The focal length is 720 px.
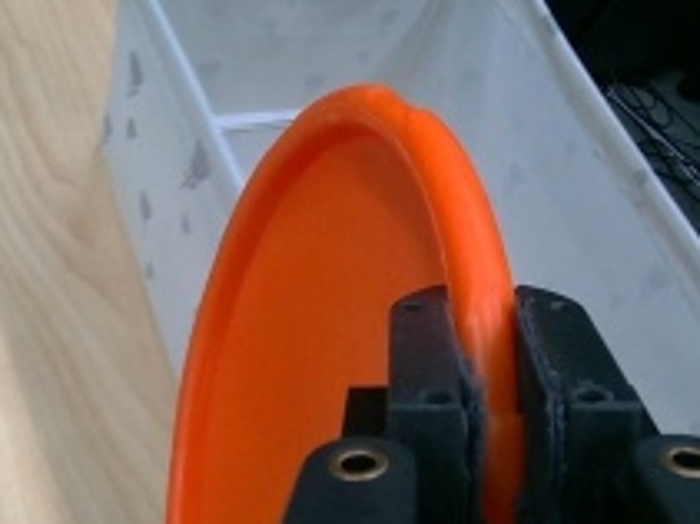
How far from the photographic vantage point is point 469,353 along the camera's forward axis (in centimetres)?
9.1

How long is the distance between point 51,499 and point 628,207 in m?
0.393

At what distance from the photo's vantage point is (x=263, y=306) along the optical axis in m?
0.231

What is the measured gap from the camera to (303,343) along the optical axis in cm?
21.2

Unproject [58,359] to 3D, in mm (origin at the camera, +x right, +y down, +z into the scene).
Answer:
(-174, 60, 452)

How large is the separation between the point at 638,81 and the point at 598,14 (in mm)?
387

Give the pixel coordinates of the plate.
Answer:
(343, 379)

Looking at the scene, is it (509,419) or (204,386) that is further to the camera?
(204,386)

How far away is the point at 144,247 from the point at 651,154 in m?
1.709

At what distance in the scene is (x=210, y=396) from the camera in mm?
252

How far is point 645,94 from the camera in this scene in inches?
79.50

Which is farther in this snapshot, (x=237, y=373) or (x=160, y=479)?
(x=160, y=479)

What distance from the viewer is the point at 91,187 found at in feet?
1.717

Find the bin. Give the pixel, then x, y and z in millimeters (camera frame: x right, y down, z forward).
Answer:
(585, 210), at (168, -37, 502)

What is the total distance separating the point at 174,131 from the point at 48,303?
17.0cm

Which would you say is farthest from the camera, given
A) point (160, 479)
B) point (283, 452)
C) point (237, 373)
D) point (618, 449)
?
point (160, 479)

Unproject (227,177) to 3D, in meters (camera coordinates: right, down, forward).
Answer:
(-0.052, -0.036, 0.321)

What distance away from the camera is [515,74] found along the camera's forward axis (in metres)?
0.538

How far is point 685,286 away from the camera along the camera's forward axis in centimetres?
44.0
